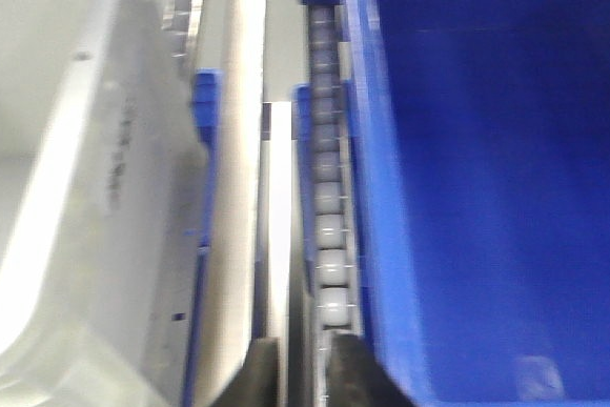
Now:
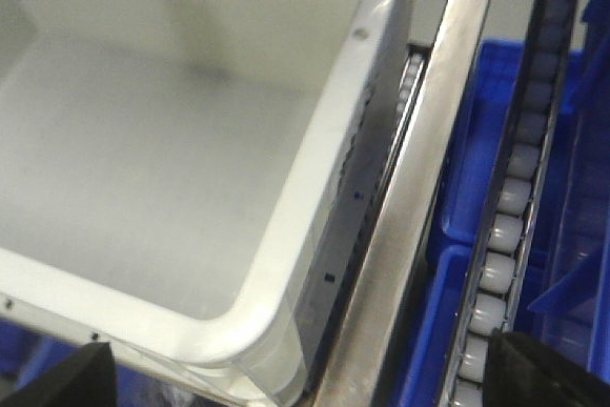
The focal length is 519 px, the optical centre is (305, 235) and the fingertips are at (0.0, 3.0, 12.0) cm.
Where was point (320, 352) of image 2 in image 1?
[185, 391]
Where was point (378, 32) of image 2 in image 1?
[98, 50]
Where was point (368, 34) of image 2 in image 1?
[91, 56]
